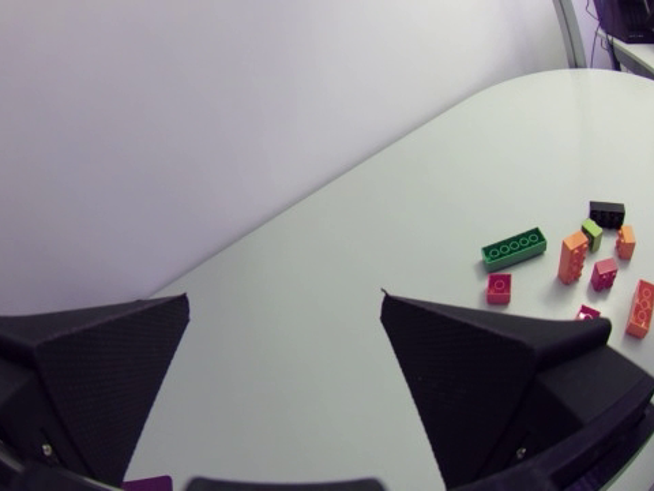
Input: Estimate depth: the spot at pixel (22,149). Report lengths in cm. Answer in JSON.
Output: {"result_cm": 42.9}
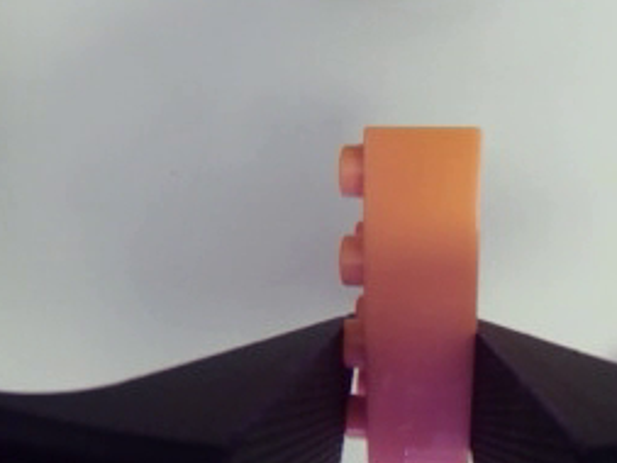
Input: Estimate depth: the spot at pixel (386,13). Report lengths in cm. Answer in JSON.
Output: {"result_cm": 20.3}
